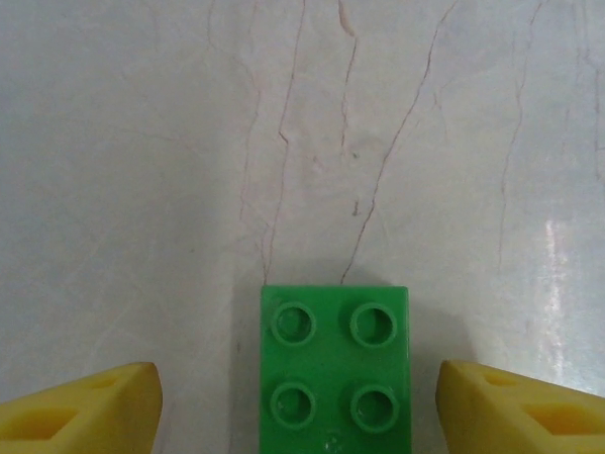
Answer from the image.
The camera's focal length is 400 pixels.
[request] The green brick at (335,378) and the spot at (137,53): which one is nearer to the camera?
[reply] green brick at (335,378)
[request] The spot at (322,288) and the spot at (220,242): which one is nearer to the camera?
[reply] spot at (322,288)
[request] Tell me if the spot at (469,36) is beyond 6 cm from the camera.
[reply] Yep.
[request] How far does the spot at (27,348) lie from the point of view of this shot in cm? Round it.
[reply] 11
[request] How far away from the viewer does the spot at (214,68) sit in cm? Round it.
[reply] 11
